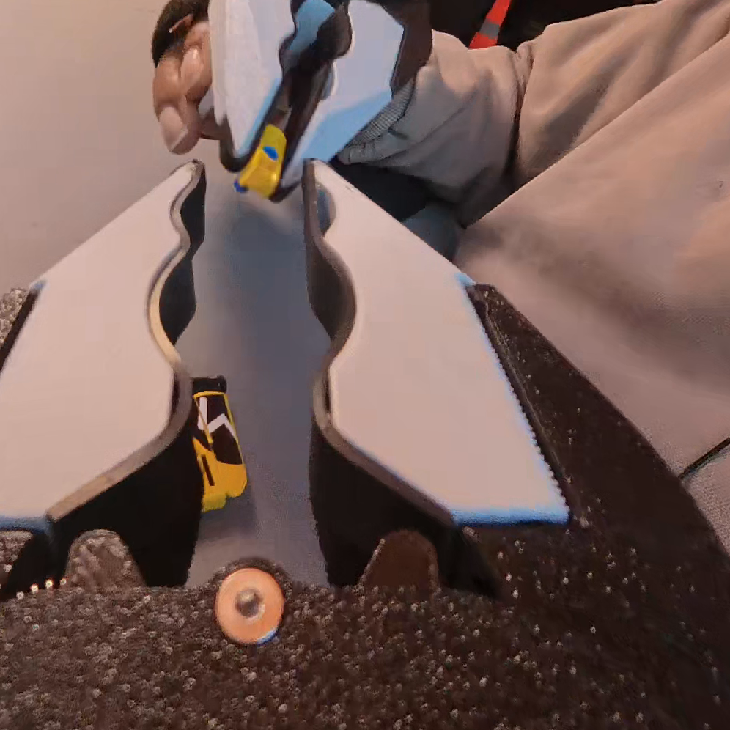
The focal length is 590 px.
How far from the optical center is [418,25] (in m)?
0.210

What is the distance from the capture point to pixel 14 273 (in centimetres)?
19.9

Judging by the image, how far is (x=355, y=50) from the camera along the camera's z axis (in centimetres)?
17.6

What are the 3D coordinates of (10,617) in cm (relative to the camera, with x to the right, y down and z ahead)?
(-3.1, 2.1, 5.3)

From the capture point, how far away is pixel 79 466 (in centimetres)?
6.7

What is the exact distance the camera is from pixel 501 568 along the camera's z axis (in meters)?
0.069

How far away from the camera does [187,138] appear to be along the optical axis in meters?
0.179

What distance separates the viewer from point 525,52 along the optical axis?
0.413 m

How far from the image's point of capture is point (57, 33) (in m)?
0.293

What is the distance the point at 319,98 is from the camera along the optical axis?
0.158 meters
